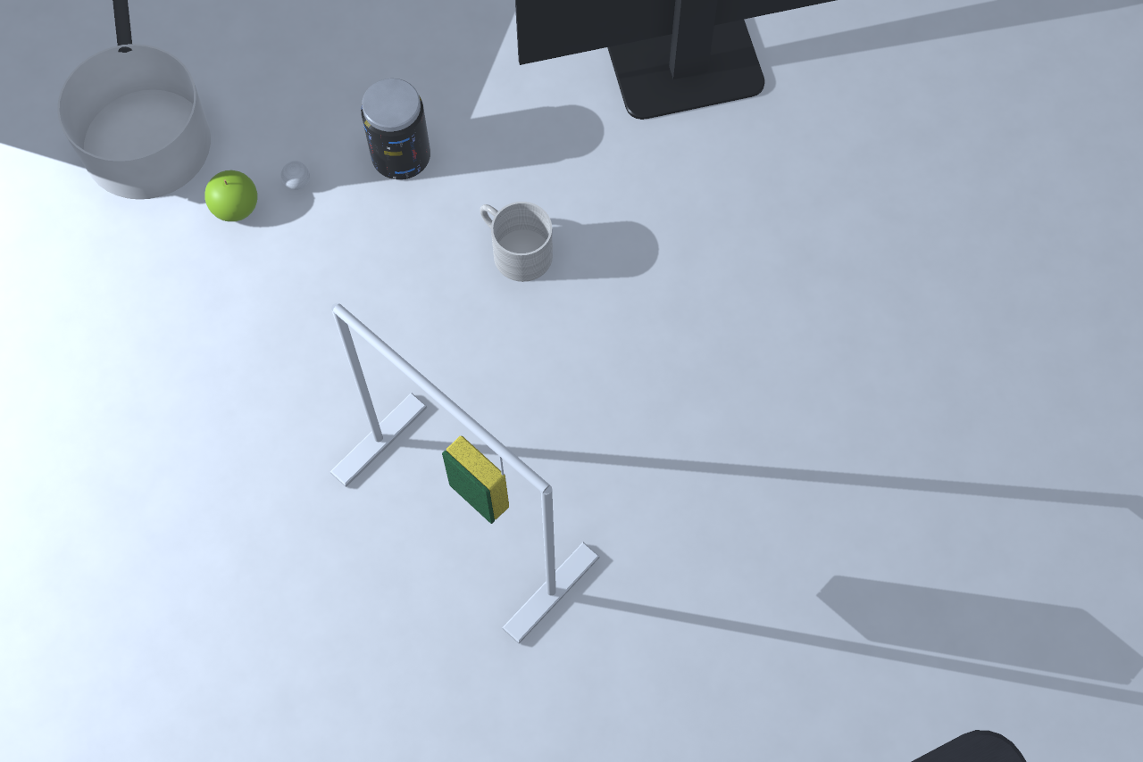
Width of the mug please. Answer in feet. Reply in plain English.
It measures about 0.3 ft.
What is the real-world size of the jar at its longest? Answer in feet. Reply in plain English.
My estimate is 0.5 ft.
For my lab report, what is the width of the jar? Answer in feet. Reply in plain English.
0.3 ft wide.
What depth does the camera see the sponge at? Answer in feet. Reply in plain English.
Approximately 5.9 ft.
